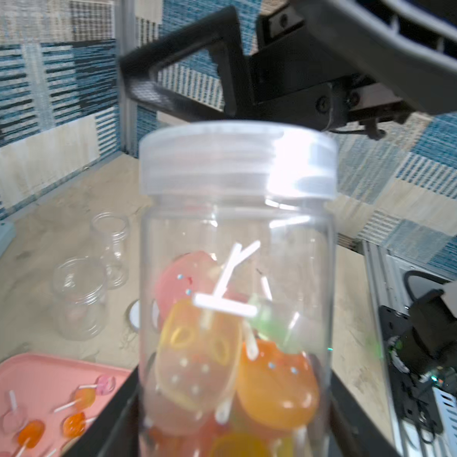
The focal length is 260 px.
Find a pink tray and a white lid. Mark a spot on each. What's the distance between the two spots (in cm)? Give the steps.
Pink tray: at (43, 379), depth ≈ 31.1 cm
White lid: at (221, 157), depth ≈ 5.7 cm
Difference in the image plane ≈ 30.1 cm
Depth difference = 31.1 - 5.7 = 25.4 cm
Straight-line distance = √(difference in the image plane² + depth difference²) = √(30.1² + 25.4²) = 39.4 cm
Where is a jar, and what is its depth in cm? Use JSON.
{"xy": [238, 181], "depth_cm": 5.7}
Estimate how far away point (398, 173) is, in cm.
56.9
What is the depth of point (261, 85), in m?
0.14
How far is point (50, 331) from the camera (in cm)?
35.4
